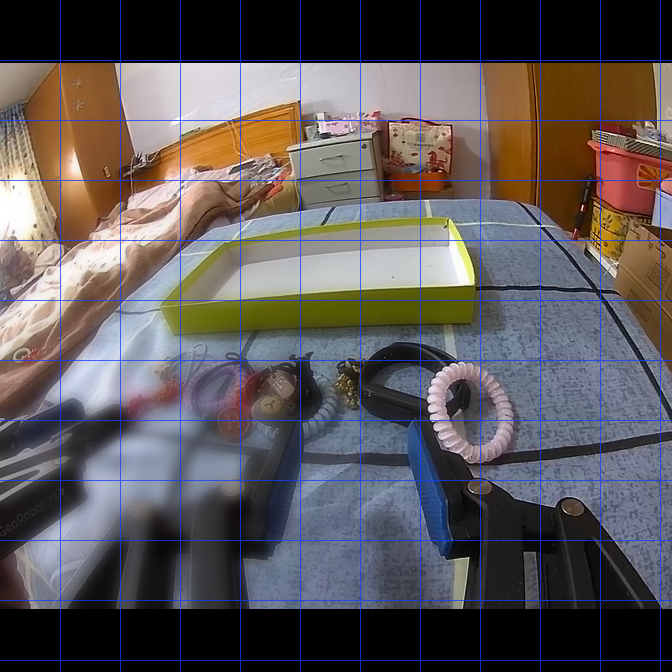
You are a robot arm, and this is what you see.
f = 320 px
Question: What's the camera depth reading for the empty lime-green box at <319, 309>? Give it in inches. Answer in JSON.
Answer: {"answer_in": 9.4}

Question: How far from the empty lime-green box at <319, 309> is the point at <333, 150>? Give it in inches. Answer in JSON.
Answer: {"answer_in": 50.8}

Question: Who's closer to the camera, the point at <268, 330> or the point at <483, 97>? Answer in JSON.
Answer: {"answer": "point at <268, 330>"}

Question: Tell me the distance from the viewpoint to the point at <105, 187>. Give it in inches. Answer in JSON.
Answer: {"answer_in": 66.6}

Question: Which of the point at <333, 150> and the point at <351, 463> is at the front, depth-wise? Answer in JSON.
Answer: {"answer": "point at <351, 463>"}

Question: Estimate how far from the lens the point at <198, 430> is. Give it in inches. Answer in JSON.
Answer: {"answer_in": 7.4}

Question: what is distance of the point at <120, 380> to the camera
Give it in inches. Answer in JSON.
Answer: {"answer_in": 9.8}

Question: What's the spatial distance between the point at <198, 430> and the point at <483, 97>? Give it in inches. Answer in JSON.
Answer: {"answer_in": 76.5}

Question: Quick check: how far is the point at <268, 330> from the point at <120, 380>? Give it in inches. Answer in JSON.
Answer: {"answer_in": 6.0}

